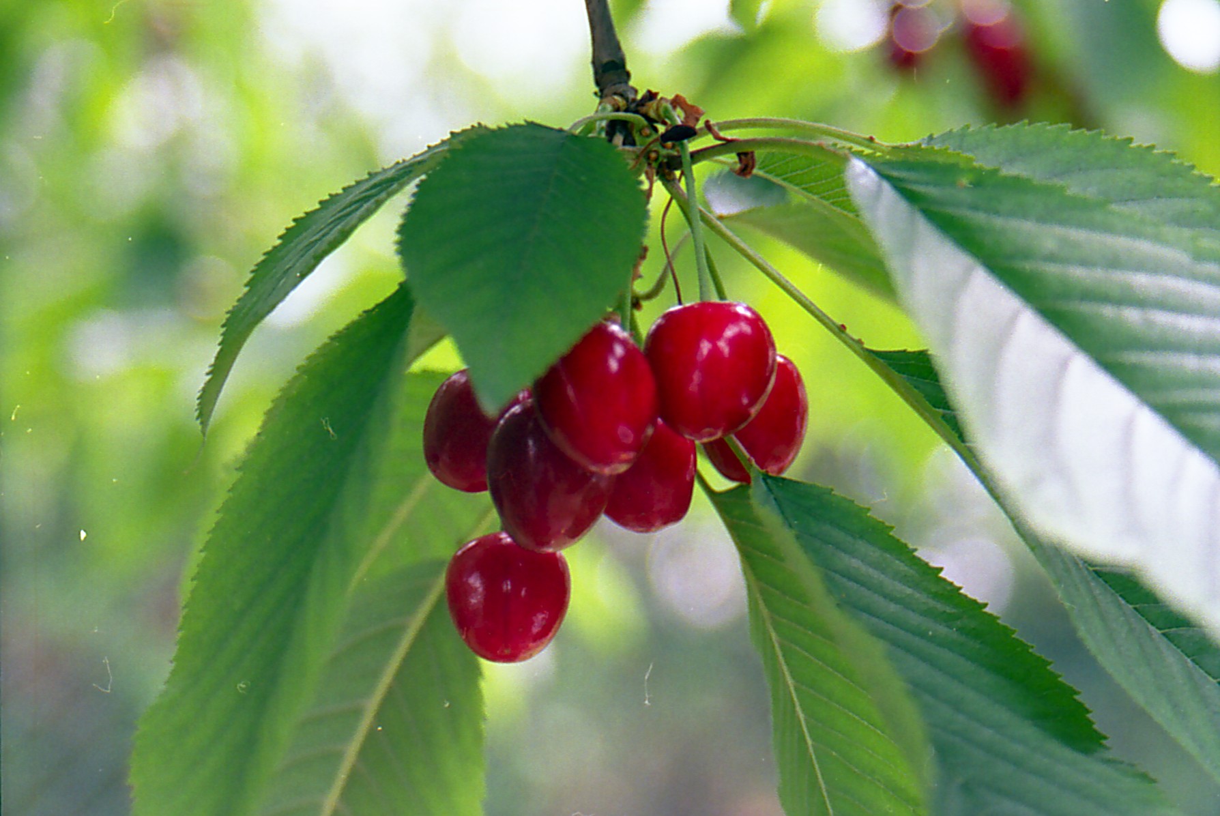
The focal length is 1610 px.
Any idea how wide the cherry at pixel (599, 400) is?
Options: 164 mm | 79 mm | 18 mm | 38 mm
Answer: 18 mm
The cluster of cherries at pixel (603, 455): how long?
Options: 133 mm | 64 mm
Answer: 64 mm
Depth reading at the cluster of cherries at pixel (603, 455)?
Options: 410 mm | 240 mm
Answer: 240 mm
